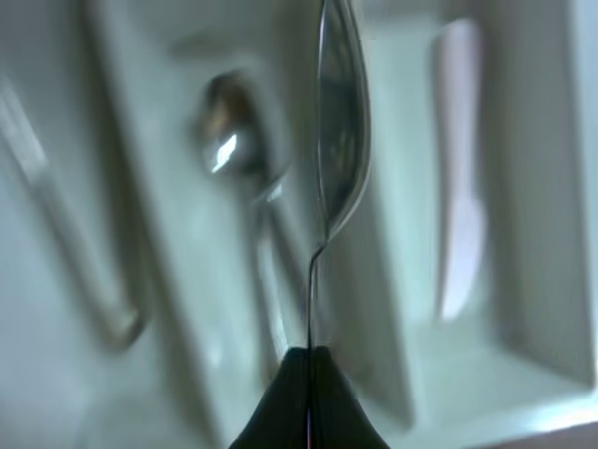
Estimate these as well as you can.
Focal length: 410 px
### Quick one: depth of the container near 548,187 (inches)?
approximately 8.4 in

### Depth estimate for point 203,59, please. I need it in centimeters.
approximately 21.8 cm

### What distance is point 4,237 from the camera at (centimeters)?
approximately 21.7 cm

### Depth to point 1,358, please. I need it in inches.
approximately 7.9 in

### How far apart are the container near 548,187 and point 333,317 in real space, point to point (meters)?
approximately 0.143 m

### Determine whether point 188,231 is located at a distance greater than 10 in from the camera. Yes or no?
no

